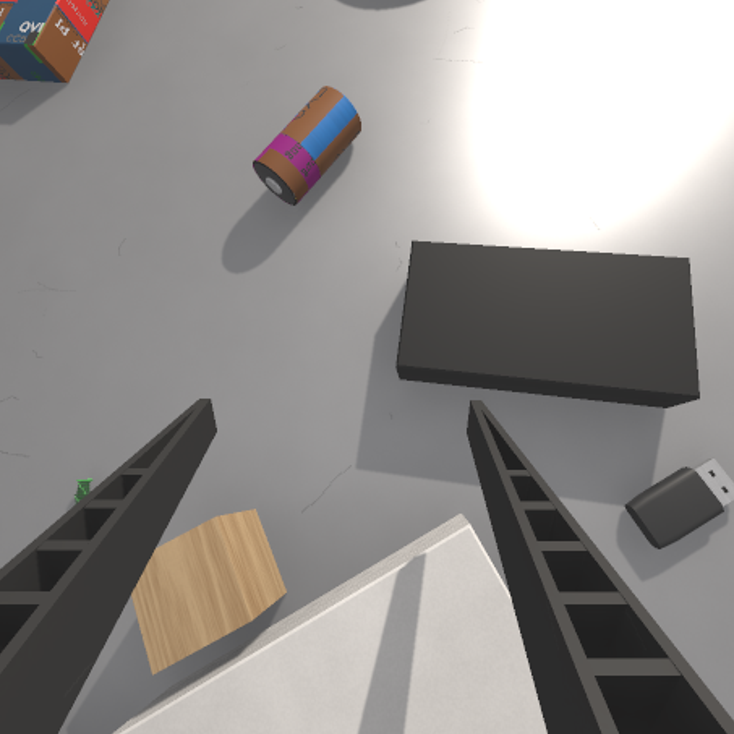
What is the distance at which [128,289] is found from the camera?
0.207m

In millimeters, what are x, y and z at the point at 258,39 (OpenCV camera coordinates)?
(-62, -191, 237)

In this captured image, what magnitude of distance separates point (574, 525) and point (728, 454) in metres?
0.129

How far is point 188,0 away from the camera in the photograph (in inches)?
9.97

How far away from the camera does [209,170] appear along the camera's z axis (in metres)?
0.218

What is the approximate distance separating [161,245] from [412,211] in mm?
125

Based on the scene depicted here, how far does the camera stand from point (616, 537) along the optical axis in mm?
151

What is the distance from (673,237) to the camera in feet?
0.569

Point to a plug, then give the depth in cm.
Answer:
(682,503), 14.3 cm

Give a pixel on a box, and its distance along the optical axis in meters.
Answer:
[550, 323], 0.150 meters

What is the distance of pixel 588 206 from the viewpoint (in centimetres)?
18.3

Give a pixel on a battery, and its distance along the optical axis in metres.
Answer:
(308, 145), 0.184 metres

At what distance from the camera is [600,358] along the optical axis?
144mm

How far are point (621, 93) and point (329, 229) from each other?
15.9cm

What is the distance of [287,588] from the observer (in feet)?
0.536

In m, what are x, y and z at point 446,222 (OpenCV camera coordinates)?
(0.038, -0.068, 0.191)

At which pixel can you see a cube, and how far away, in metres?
(204,587), 0.136 metres
